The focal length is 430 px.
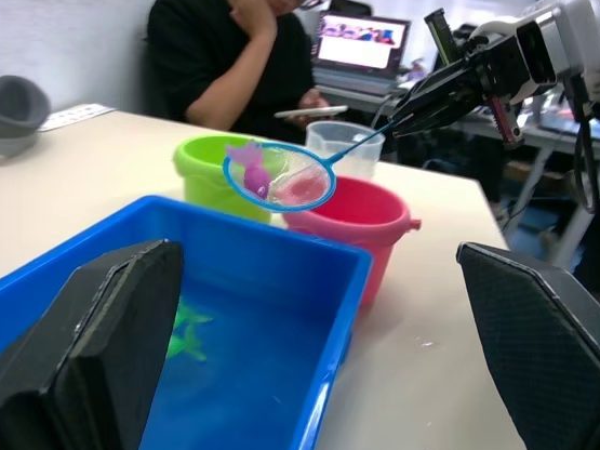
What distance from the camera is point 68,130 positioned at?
0.75 meters

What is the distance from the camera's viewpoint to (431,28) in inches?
13.64

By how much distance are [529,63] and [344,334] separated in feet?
0.75

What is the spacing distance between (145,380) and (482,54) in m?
0.31

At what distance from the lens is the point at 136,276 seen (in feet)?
0.24

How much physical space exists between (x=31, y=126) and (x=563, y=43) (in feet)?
2.16

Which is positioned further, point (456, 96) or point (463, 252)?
point (456, 96)

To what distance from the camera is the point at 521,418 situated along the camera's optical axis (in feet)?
0.25

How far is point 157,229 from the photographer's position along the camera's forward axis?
0.37 m

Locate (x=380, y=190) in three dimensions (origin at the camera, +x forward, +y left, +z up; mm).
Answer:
(420, -78, 34)

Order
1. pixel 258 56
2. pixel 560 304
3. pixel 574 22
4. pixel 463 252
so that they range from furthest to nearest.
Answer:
pixel 258 56 → pixel 574 22 → pixel 463 252 → pixel 560 304

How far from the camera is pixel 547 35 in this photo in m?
0.28

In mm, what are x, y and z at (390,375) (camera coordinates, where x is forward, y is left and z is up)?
(324, -70, -117)

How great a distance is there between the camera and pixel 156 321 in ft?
0.26

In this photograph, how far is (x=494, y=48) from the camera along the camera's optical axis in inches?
11.62

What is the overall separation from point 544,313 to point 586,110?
30.2 centimetres

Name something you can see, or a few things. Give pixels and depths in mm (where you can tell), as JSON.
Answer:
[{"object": "pink fish", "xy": [254, 171]}, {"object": "person", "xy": [250, 48], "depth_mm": 930}]

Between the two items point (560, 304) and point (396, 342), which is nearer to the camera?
point (560, 304)
